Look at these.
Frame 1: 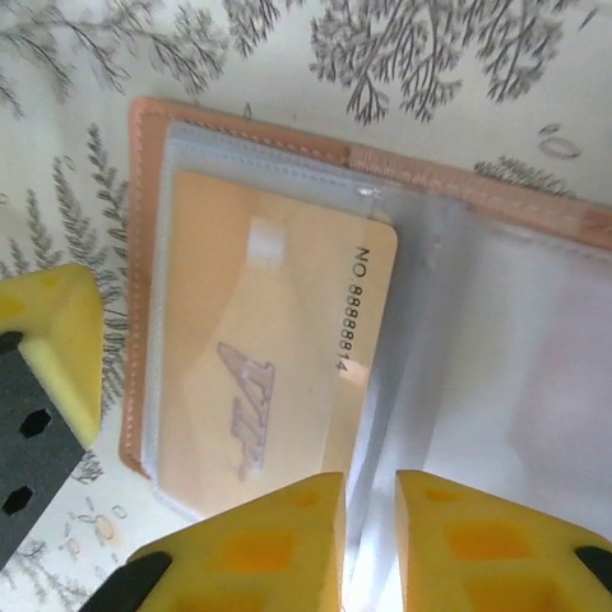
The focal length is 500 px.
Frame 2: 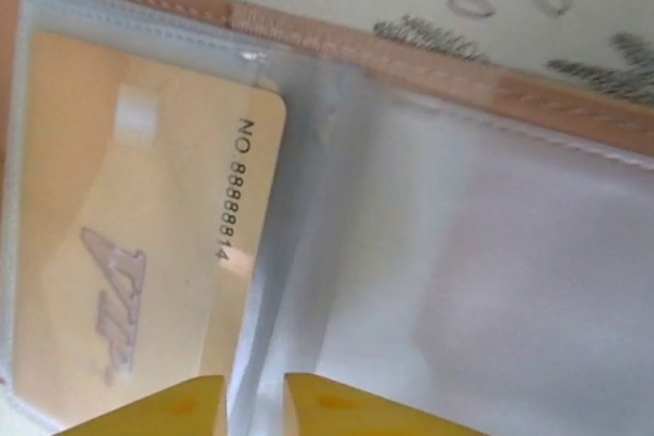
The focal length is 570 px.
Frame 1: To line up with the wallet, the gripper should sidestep right.
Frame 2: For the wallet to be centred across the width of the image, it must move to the left.
